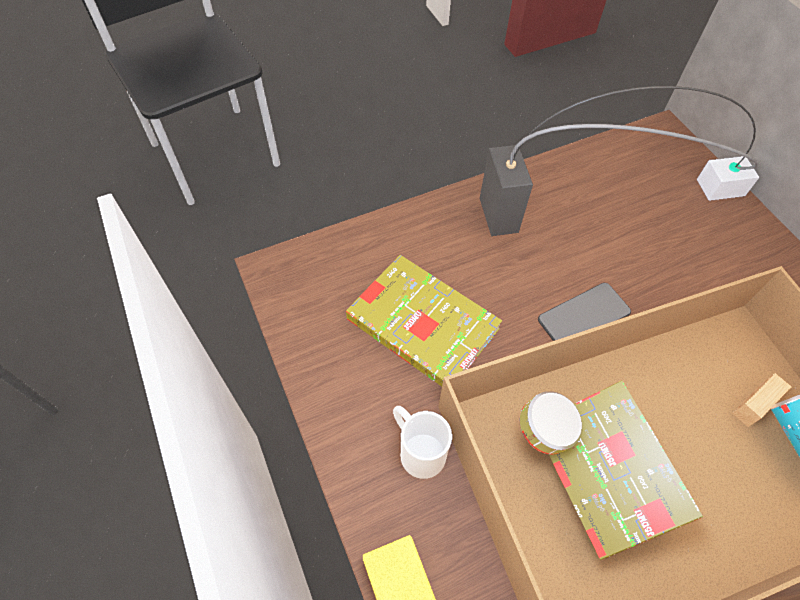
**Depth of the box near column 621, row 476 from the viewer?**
around 826mm

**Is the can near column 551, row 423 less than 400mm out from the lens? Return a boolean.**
false

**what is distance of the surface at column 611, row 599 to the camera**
around 825mm

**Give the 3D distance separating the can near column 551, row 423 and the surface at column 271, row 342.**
around 488mm

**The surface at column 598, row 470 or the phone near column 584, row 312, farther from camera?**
the phone near column 584, row 312

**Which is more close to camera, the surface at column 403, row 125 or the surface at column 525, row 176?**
the surface at column 525, row 176

